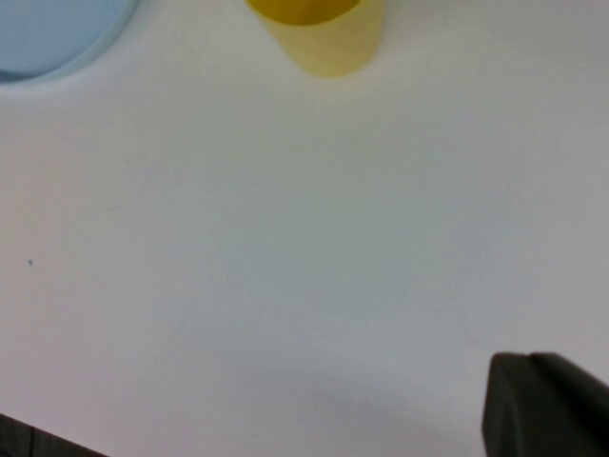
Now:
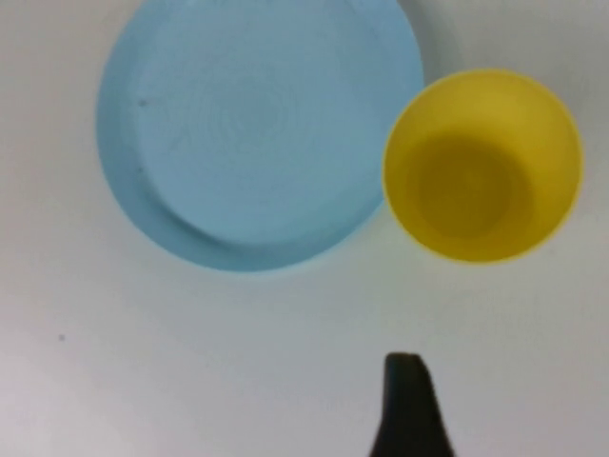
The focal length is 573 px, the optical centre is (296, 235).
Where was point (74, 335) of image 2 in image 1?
[41, 259]
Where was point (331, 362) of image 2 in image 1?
[274, 215]
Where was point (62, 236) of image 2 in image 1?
[15, 176]
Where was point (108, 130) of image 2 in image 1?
[40, 73]
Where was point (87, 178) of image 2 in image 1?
[29, 121]
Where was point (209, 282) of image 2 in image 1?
[154, 178]
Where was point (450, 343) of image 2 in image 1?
[371, 168]
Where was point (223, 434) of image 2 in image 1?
[191, 307]
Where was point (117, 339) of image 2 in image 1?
[80, 251]
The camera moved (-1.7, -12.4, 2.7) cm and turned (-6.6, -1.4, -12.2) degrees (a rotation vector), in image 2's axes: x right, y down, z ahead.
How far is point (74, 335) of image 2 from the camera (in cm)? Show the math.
Same point in image 1: (41, 259)
Lens distortion: small
Without the rotation = (41, 259) rotated by (6.6, 1.4, 12.2) degrees = (63, 141)
Parallax in y = 141 - 335 = -194 px
Pixels from centre = 141 - 235 = -94 px
Depth = (focal length * move down - pixels from centre * move ahead) / parallax = (573 * (-12.4) - (-94) * 2.7) / (-194) = (-7105.2 - (-253.8)) / (-194) = -6851.4 / (-194) = 35.3 cm
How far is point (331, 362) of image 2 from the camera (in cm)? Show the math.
Same point in image 1: (274, 215)
Lens distortion: small
Without the rotation = (274, 215) rotated by (6.6, 1.4, 12.2) degrees = (300, 146)
Parallax in y = 146 - 362 = -216 px
Pixels from centre = 146 - 235 = -89 px
Depth = (focal length * move down - pixels from centre * move ahead) / parallax = (573 * (-12.4) - (-89) * 2.7) / (-216) = (-7105.2 - (-240.3)) / (-216) = -6864.9 / (-216) = 31.8 cm
